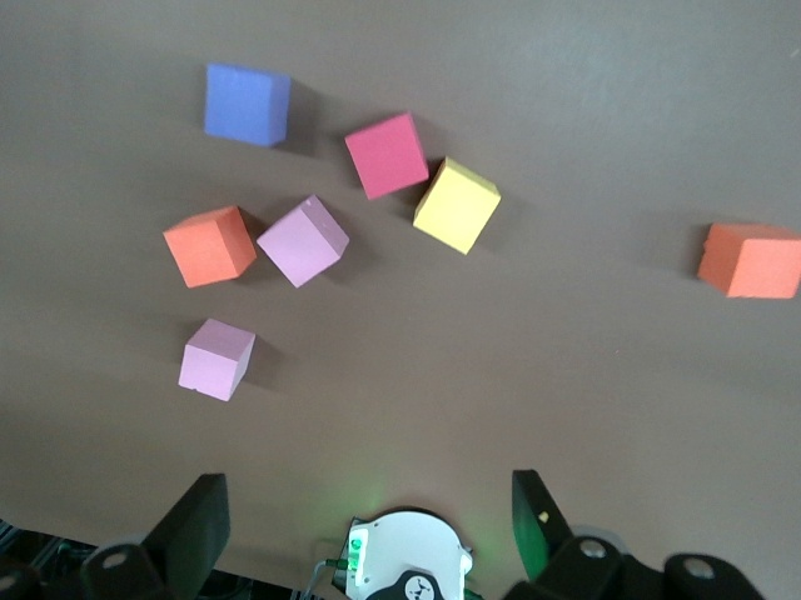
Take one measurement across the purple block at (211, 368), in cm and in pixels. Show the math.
Real size ≈ 8.3 cm
Edge pixels: (204, 392), (226, 325)
Size in the image = √((226 - 204)² + (392 - 325)²) = 71 px
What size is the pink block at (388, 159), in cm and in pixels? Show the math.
Real size ≈ 6.1 cm
Edge pixels: (376, 124), (400, 189)
Size in the image = √((400 - 376)² + (189 - 124)²) = 69 px
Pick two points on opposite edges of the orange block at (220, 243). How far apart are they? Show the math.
Real size ≈ 7.6 cm
Edge pixels: (177, 262), (247, 233)
Size in the image = √((247 - 177)² + (262 - 233)²) = 76 px
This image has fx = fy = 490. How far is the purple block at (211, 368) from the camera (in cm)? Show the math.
Distance = focal length × real size / size in the image = 490 × 8.3 / 71 = 57.3 cm
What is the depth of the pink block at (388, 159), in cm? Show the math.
Distance = focal length × real size / size in the image = 490 × 6.1 / 69 = 43.3 cm
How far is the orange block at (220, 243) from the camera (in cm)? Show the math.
Distance = focal length × real size / size in the image = 490 × 7.6 / 76 = 49.0 cm
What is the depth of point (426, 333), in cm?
57.8
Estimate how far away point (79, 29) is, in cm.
46.1
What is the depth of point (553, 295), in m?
0.55
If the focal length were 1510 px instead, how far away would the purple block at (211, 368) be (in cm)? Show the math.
Distance = focal length × real size / size in the image = 1510 × 8.3 / 71 = 176.5 cm
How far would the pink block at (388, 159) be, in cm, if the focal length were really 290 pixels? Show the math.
Distance = focal length × real size / size in the image = 290 × 6.1 / 69 = 25.6 cm
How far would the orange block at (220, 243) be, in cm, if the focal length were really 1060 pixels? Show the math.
Distance = focal length × real size / size in the image = 1060 × 7.6 / 76 = 106.0 cm
